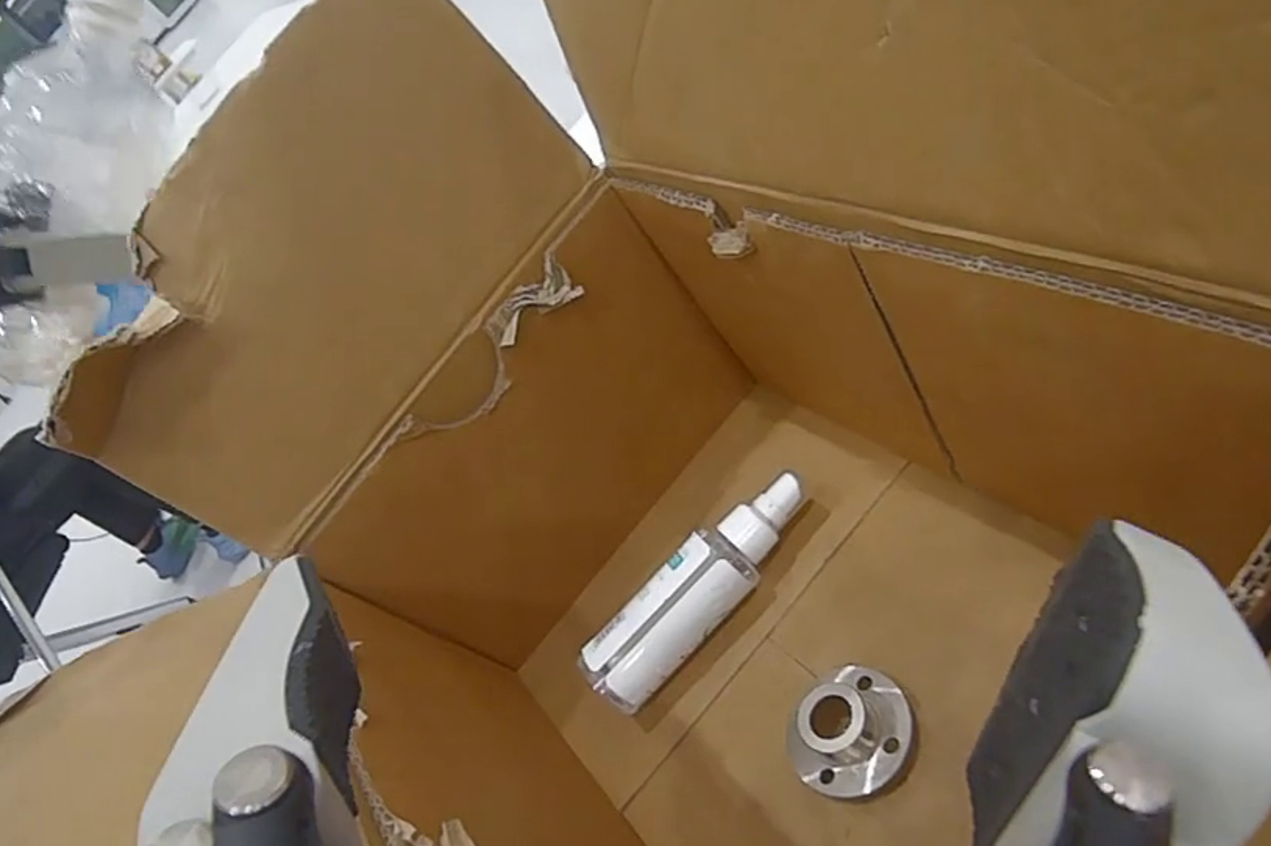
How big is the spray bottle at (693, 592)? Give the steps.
Real size ≈ 13.8 cm
Edge pixels: (598, 693), (800, 481)
Size in pixels = √((800 - 598)² + (693 - 481)²) = 293 px
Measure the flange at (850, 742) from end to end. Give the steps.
Real size ≈ 5.5 cm
Edge pixels: (833, 797), (875, 670)
Size in pixels = √((875 - 833)² + (797 - 670)²) = 134 px
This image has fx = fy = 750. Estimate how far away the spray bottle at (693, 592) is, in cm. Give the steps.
Depth = focal length · real size / size in pixels = 750 · 13.8 / 293 = 35.3 cm
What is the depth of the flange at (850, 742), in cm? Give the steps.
Depth = focal length · real size / size in pixels = 750 · 5.5 / 134 = 30.8 cm
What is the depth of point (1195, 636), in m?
0.083
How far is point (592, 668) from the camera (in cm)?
35.2
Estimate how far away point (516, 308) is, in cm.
33.4
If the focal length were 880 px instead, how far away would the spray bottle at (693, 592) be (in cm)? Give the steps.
Depth = focal length · real size / size in pixels = 880 · 13.8 / 293 = 41.4 cm
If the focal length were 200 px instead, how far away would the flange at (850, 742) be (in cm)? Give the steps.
Depth = focal length · real size / size in pixels = 200 · 5.5 / 134 = 8.2 cm
